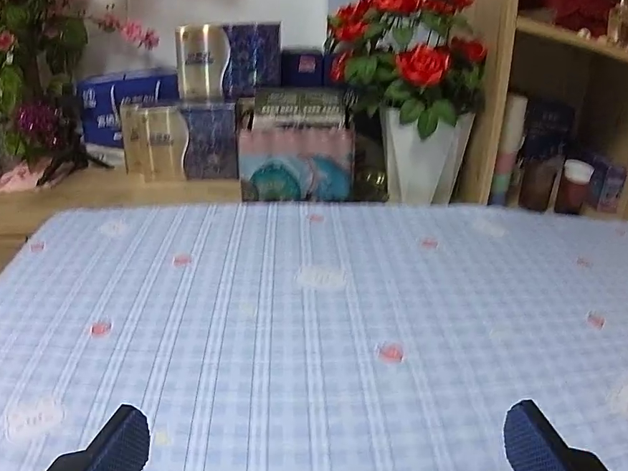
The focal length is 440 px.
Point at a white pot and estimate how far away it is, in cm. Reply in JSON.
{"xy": [424, 170], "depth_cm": 76.4}
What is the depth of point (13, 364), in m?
0.40
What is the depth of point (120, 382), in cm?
39.7
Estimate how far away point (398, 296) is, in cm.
53.8
